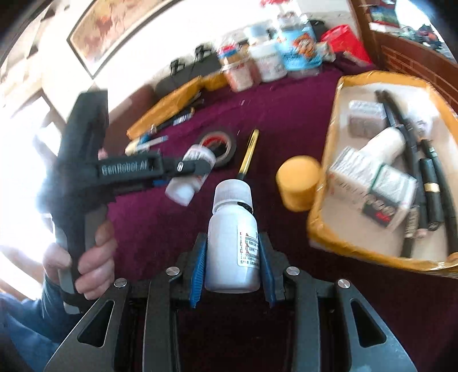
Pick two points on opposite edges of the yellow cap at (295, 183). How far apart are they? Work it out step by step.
Real span ≈ 5.2 cm
Edges: (290, 210), (302, 155)
Span in the image = √((302 − 290)² + (210 − 155)²) = 56 px
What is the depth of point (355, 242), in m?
0.112
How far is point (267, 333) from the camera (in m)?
0.100
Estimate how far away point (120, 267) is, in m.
0.208
